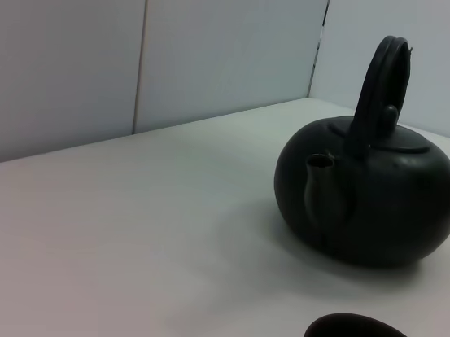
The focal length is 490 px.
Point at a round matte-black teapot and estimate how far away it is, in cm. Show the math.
Pixel: (369, 190)
Endpoints: (275, 196), (426, 139)
Apparent span = √((426 − 275)² + (196 − 139)²) = 161 px
Physical span ≈ 11.5 cm
Distance = focal length × physical span / apparent span = 490 × 11.5 / 161 = 35.0 cm
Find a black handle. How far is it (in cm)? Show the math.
Pixel: (379, 107)
Endpoints: (363, 157), (400, 38)
Apparent span = √((400 − 363)² + (157 − 38)²) = 125 px
Physical span ≈ 8.6 cm
Distance = focal length × physical span / apparent span = 490 × 8.6 / 125 = 33.7 cm
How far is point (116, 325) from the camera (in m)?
0.260
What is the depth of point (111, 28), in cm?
47.1
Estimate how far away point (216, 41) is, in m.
0.605
